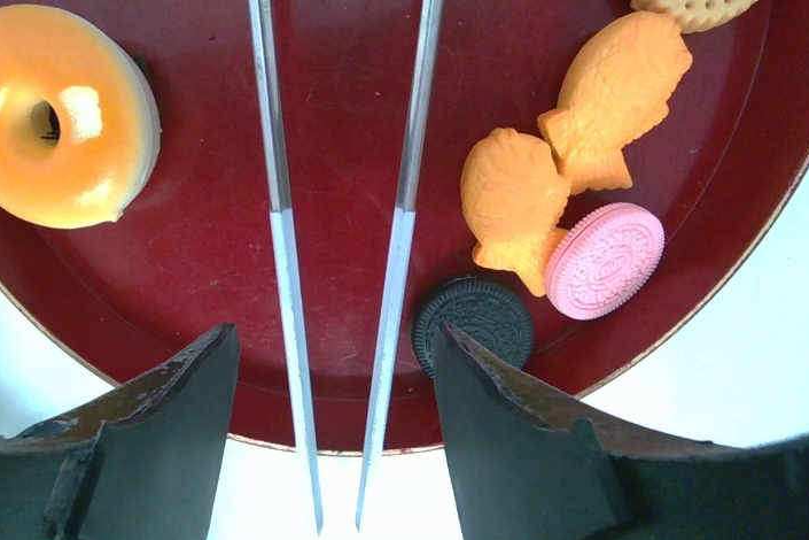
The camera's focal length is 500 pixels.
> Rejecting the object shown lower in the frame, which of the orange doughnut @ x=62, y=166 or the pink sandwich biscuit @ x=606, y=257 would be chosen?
the orange doughnut
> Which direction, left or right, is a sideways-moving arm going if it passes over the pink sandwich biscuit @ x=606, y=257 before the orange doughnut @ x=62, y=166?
left
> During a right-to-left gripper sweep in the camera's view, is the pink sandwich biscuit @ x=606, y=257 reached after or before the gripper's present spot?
before
